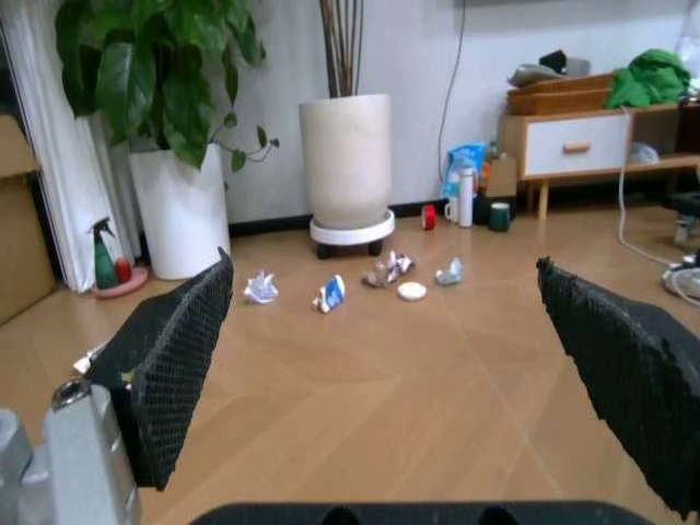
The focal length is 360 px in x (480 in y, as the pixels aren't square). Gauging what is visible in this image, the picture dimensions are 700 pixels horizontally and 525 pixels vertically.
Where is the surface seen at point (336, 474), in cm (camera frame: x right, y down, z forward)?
(-2.0, 28.4, 64.2)

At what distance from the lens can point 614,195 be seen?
199.3 centimetres

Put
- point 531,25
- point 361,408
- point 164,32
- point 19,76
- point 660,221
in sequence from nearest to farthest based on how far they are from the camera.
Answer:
point 361,408
point 164,32
point 19,76
point 660,221
point 531,25

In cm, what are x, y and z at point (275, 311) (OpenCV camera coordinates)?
(-24.4, 11.7, 119.8)

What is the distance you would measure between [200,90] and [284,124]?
2.038ft

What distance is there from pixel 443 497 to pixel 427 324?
490 mm

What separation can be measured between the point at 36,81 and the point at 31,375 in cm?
86.5

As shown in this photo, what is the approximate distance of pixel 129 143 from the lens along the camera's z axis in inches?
61.58

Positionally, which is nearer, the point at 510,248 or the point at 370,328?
the point at 370,328

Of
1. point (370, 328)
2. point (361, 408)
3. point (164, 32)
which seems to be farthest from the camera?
point (164, 32)

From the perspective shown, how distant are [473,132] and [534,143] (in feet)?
1.209

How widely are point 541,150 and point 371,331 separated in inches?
46.04

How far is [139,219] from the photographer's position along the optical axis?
6.033 ft

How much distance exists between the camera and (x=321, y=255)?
5.199 ft

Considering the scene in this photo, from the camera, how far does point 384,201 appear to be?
1.535 m

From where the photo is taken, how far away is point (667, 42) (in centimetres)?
183.6

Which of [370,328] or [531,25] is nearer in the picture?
[370,328]

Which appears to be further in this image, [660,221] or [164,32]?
[660,221]

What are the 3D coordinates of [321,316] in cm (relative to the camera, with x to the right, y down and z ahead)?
(-8.5, 12.4, 114.0)

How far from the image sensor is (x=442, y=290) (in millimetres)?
1220

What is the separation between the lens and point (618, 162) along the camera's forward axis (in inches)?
64.51

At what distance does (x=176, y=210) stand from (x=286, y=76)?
792mm

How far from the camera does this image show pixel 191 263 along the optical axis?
59.54 inches
